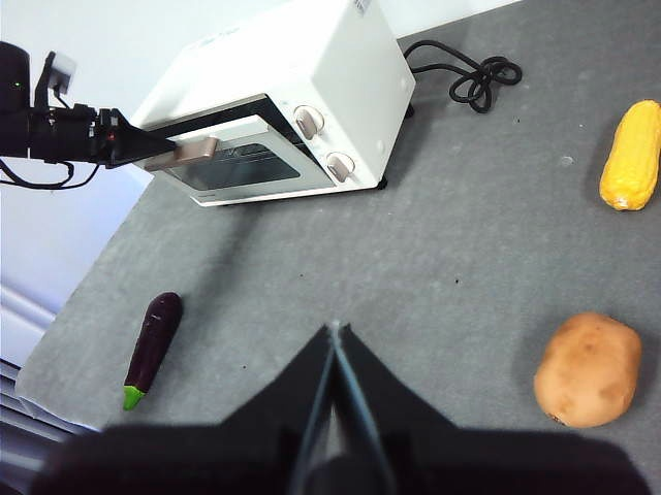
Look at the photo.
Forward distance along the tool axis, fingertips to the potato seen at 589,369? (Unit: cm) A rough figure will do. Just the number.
16

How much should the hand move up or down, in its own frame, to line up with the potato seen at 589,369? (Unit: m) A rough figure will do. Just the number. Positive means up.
-0.13

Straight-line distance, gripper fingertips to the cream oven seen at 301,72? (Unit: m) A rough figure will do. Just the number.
0.42

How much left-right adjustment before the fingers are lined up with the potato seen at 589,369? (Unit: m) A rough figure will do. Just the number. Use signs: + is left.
-0.18

